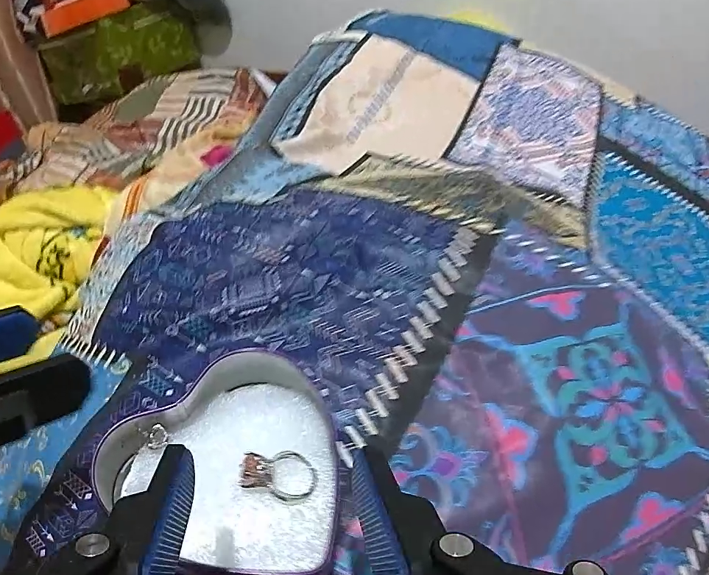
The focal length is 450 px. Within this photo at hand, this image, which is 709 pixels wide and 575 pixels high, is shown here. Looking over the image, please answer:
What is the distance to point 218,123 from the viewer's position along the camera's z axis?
85.1 cm

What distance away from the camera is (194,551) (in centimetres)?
13.5

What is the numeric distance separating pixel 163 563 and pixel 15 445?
20.5 centimetres

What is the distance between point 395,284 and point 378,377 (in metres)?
0.06

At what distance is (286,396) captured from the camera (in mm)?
184

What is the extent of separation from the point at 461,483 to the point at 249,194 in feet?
0.80

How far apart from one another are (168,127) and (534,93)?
692mm

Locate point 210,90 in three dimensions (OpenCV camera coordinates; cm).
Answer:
(-29.8, -44.9, 91.0)

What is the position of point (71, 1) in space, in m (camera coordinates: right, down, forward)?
(-0.792, -0.931, 0.998)

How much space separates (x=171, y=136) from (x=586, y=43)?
1.14m

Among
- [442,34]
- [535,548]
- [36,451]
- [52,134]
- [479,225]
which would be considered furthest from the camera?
[52,134]

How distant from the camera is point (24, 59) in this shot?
3.899 feet

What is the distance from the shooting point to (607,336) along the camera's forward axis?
0.754 ft

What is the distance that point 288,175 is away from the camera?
37.8 cm

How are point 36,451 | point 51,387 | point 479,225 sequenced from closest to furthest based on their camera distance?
point 51,387 < point 36,451 < point 479,225

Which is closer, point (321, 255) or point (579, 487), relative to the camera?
point (579, 487)

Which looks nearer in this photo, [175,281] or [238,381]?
[238,381]

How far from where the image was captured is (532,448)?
0.19m

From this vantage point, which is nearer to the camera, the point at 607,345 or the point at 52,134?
the point at 607,345

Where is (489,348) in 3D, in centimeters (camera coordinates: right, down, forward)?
(6.9, 2.9, 22.4)

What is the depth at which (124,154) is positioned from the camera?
0.77 m

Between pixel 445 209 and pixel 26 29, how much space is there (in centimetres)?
166.1

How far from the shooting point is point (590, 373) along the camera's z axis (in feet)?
0.69
